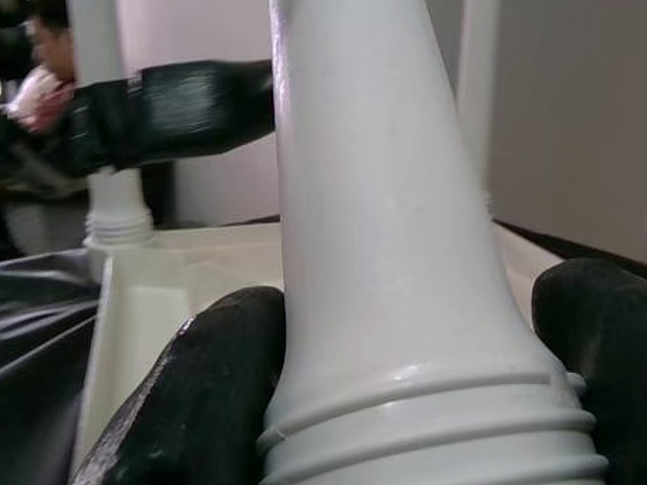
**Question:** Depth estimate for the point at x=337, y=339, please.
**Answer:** 7.2 cm

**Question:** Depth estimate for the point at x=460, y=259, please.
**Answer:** 7.8 cm

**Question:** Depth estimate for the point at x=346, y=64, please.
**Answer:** 9.3 cm

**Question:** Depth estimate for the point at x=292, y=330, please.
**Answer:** 8.1 cm

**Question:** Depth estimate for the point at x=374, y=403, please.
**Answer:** 6.4 cm

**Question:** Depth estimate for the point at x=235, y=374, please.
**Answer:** 7.2 cm

